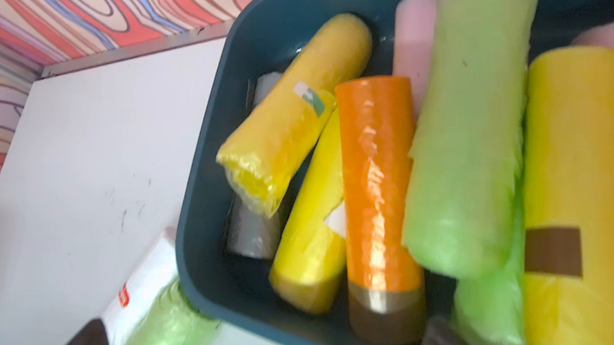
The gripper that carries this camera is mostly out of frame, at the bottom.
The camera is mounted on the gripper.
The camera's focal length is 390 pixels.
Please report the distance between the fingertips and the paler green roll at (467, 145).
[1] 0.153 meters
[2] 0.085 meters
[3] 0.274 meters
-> [1]
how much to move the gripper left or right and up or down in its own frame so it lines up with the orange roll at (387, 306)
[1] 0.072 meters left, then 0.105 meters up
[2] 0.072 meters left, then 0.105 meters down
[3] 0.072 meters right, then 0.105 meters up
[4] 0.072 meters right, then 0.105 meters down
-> [4]
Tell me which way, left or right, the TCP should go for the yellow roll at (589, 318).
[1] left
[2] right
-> [2]
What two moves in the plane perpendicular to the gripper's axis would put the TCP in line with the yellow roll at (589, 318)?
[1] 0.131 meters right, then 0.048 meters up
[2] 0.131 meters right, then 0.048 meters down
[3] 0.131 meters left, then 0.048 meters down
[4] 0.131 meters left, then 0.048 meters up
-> [2]
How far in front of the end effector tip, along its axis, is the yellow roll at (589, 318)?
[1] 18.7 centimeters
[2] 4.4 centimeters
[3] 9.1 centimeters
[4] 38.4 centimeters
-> [2]
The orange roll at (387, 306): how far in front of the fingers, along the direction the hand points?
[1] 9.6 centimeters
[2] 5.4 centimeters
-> [1]
